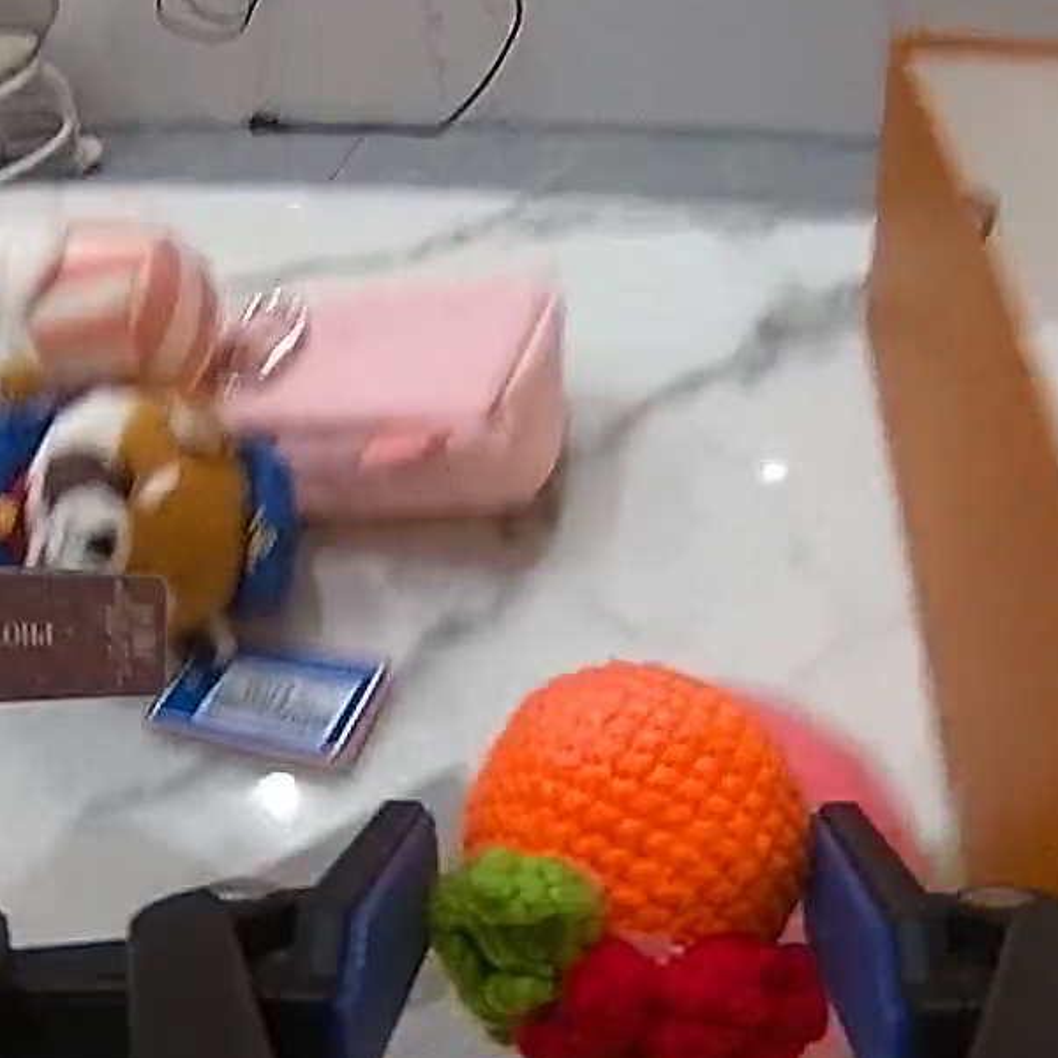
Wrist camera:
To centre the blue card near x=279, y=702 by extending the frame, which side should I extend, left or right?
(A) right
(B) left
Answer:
(B)
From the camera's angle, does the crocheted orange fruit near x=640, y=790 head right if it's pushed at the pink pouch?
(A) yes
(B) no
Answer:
(B)
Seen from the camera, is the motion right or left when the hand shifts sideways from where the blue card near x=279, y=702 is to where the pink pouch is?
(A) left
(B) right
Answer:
(B)
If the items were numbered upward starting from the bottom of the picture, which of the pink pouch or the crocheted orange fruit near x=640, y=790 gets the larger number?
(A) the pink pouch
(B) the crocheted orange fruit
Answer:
(A)
